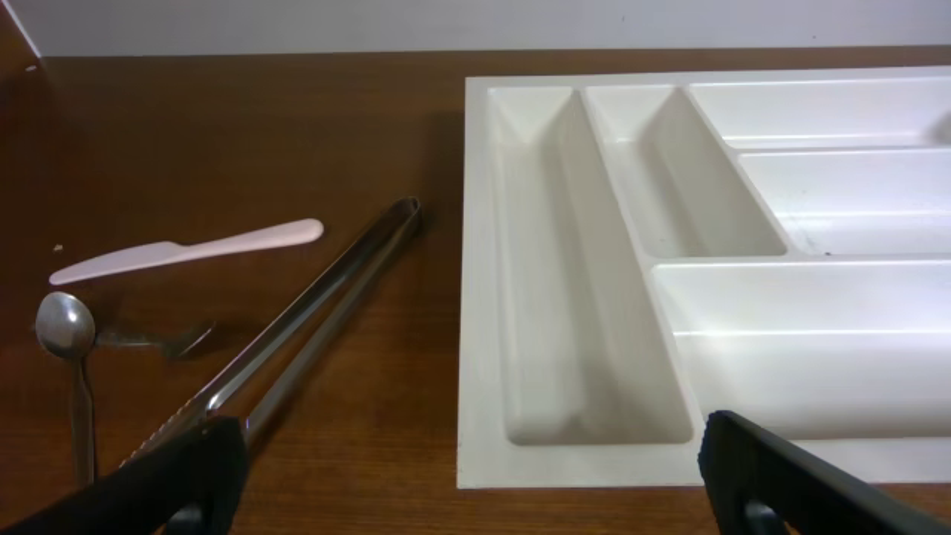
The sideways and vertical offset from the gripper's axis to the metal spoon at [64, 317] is 0.231m to the left and 0.070m down.
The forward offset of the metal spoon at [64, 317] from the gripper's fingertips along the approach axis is 0.157m.
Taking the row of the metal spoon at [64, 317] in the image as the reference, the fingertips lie below it.
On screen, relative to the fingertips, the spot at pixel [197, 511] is lower.
